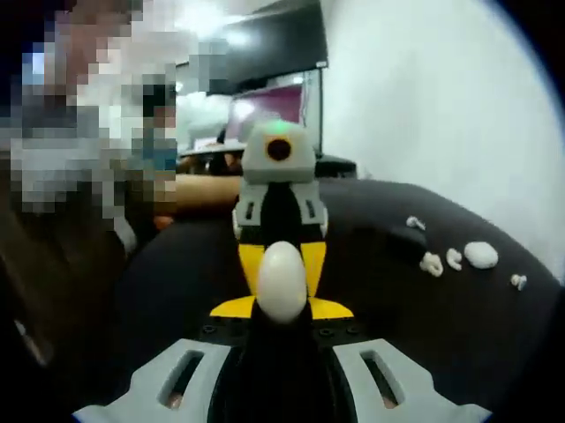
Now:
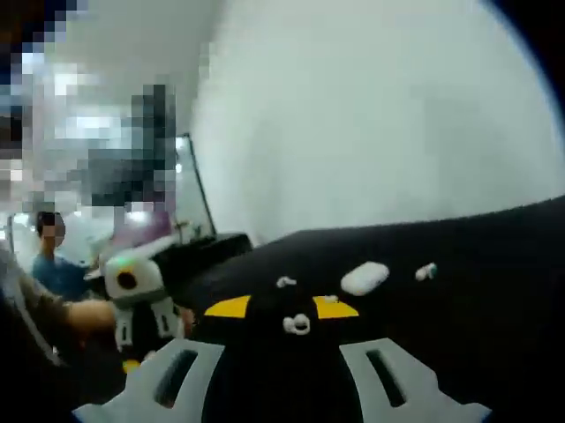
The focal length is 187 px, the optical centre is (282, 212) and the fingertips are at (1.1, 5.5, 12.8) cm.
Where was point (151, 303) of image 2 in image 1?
[292, 184]
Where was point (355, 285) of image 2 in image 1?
[476, 256]
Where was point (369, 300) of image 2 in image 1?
[477, 278]
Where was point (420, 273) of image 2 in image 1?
[515, 278]
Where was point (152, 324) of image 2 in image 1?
[292, 208]
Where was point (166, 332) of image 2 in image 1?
[312, 219]
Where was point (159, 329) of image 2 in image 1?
[302, 213]
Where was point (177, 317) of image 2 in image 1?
[323, 206]
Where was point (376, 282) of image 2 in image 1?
[489, 263]
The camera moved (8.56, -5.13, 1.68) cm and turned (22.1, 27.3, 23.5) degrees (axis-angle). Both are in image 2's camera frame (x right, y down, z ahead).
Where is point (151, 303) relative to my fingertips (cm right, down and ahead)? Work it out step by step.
In image 1: (292, 184)
Lens distortion: too large to triangulate
Estimated depth ≈ 16.7 cm
Right of the camera ≈ -16.0 cm
Down from the camera ≈ 11.2 cm
Offset = (right, down, depth) - fingertips = (-16.0, 11.2, 16.7) - (1.1, 5.5, 12.8) = (-17.1, 5.7, 3.9) cm
Between the fingers? no
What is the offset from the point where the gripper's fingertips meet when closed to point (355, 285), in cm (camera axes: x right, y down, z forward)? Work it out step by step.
In image 1: (476, 256)
Lens distortion: too large to triangulate
Estimated depth ≈ 19.2 cm
Right of the camera ≈ 8.4 cm
Down from the camera ≈ 8.5 cm
Offset = (right, down, depth) - fingertips = (8.4, 8.5, 19.2) - (1.1, 5.5, 12.8) = (7.3, 3.0, 6.4) cm
Between the fingers? no
